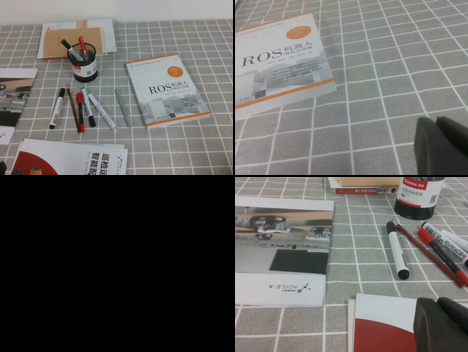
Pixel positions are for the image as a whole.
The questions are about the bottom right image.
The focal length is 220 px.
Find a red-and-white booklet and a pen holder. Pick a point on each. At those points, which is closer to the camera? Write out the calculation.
Red-and-white booklet: pixel (381, 330), depth ≈ 24.2 cm
Pen holder: pixel (419, 197), depth ≈ 42.2 cm
Depths: 24.2 < 42.2
Closer: red-and-white booklet
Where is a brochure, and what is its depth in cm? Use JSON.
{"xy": [282, 250], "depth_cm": 34.4}
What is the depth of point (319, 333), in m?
0.240
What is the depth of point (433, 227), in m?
0.398
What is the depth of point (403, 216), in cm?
45.7
